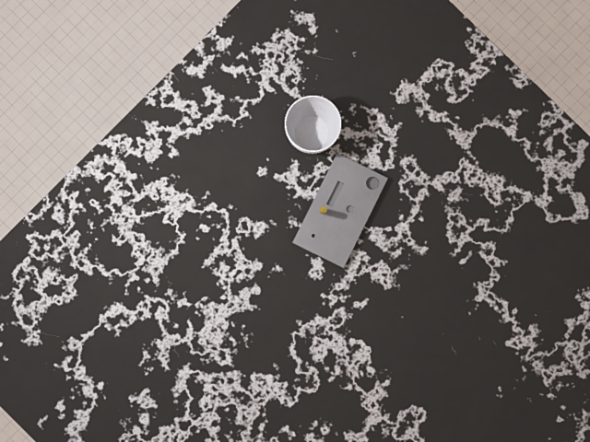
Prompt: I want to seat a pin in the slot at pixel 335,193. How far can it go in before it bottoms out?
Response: 0.6 cm

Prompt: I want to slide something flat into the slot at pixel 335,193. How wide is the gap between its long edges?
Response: 1.1 cm

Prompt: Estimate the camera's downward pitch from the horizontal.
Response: 88 degrees

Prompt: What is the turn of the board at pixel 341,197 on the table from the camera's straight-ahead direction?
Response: 26 degrees

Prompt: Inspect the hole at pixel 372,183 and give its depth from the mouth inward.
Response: 0.9 cm

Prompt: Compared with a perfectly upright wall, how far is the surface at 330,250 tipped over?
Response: 90 degrees

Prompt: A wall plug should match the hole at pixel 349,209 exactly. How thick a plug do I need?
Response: 1.3 cm

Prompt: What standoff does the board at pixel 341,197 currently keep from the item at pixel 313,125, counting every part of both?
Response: 2.1 cm

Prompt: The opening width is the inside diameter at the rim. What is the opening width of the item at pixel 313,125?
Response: 8.3 cm

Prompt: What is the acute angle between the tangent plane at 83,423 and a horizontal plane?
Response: 0 degrees

